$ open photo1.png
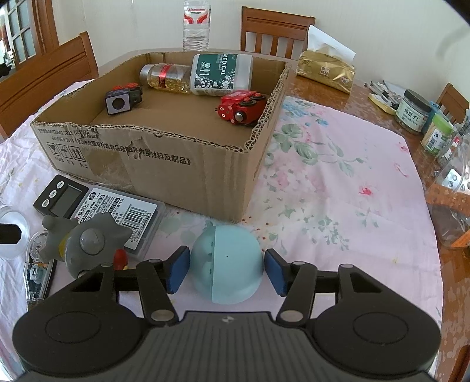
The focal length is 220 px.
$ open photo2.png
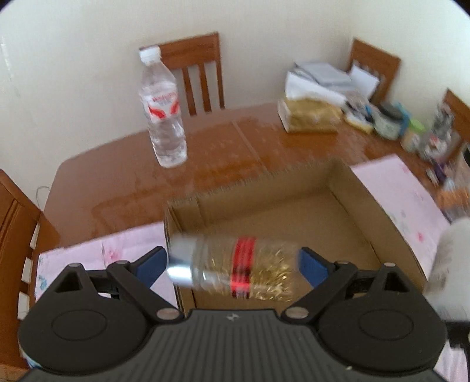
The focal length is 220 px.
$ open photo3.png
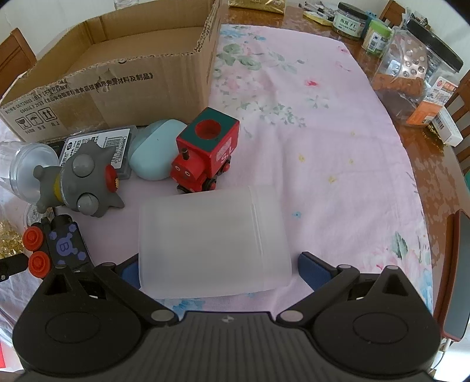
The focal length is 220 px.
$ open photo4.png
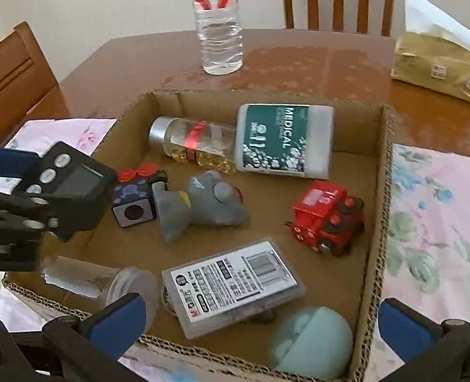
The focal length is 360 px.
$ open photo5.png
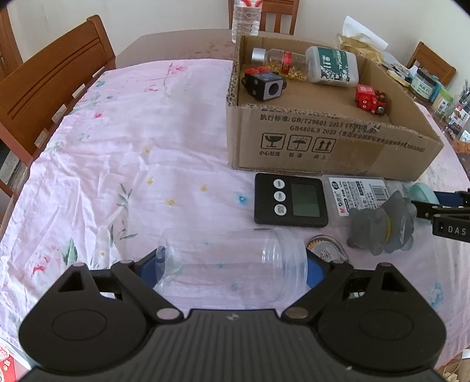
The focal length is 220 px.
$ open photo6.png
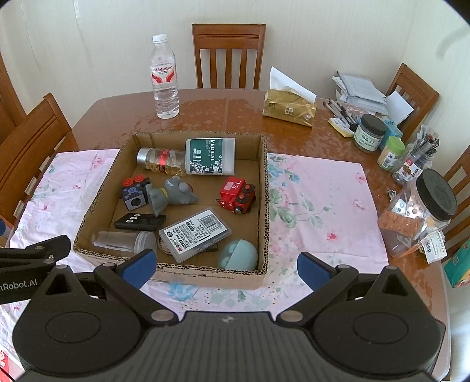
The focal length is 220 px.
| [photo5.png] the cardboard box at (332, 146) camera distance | 18.3 cm |
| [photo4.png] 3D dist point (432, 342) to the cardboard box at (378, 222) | 14.3 cm |
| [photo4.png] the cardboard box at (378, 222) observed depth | 22.1 cm |
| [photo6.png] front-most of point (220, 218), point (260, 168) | point (220, 218) |
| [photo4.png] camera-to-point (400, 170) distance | 33.5 cm |
